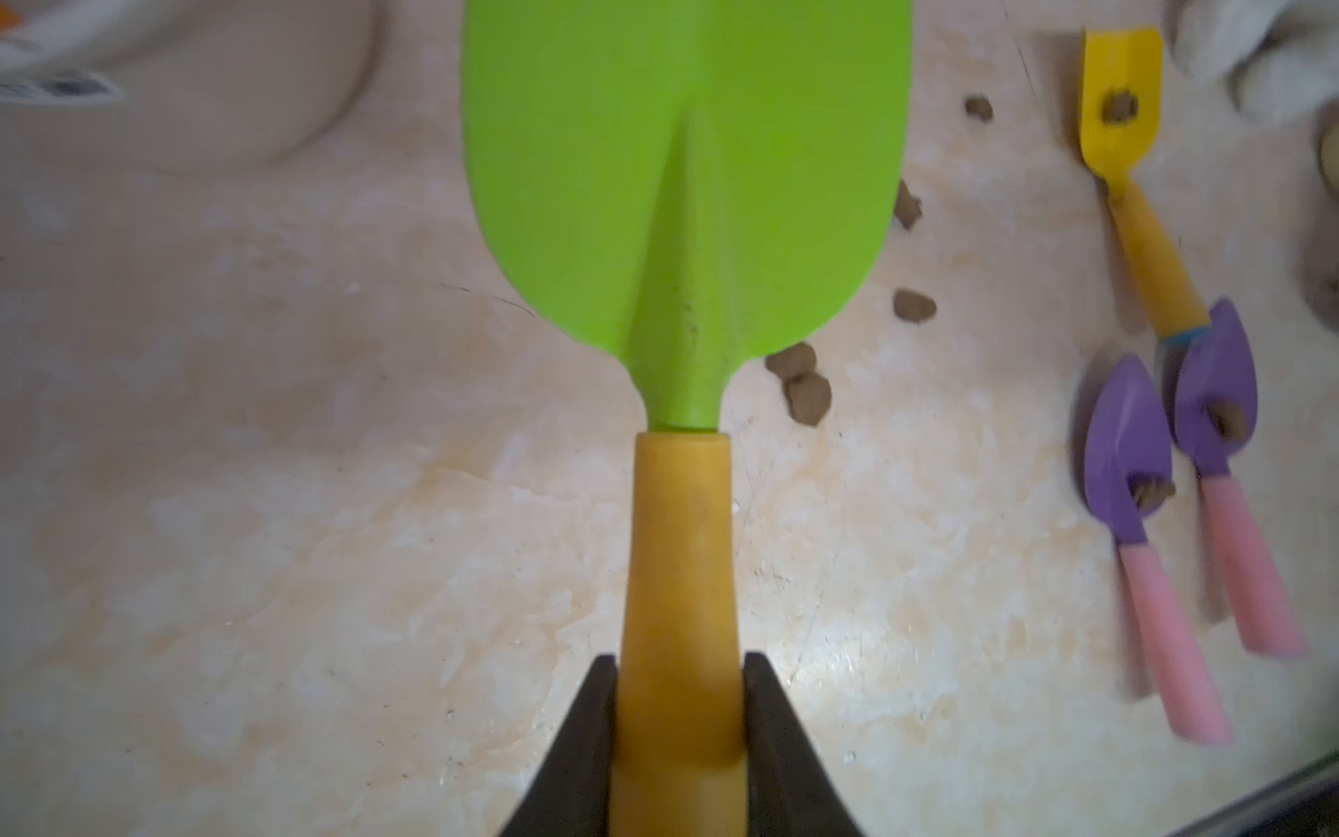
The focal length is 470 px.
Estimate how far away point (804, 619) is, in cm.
26.3
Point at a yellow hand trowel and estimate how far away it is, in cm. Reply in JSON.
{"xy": [1123, 56], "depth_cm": 32.3}
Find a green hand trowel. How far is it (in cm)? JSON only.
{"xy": [685, 137], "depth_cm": 7.3}
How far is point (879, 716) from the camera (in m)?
0.266
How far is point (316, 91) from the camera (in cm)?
21.7
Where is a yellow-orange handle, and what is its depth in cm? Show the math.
Pixel: (681, 774)
Edge pixels: (623, 634), (737, 634)
Apparent size = 737 - 623 = 114 px
Physical size ≈ 1.9 cm
Distance from the camera = focal length * physical size / apparent size = 470 * 1.9 / 114 = 7.8 cm
